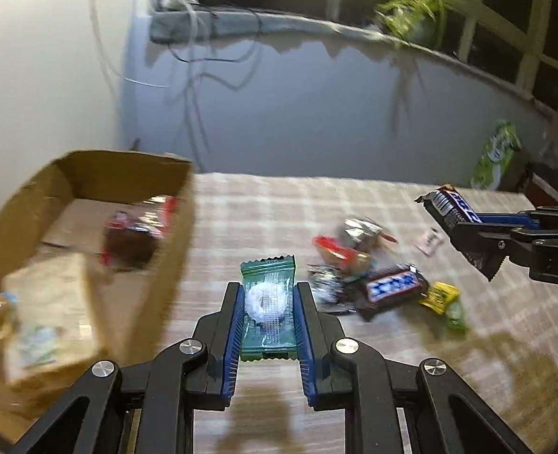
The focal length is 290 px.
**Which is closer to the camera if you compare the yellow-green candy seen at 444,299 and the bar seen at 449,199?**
The bar.

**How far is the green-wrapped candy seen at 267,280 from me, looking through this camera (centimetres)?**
12.9 cm.

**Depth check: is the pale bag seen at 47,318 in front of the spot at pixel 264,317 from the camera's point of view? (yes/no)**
No.

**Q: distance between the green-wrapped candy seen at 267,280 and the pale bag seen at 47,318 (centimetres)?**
15.0 cm.

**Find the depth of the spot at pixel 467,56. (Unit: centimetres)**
129.4 cm.

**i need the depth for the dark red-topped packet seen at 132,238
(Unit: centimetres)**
21.4 cm.

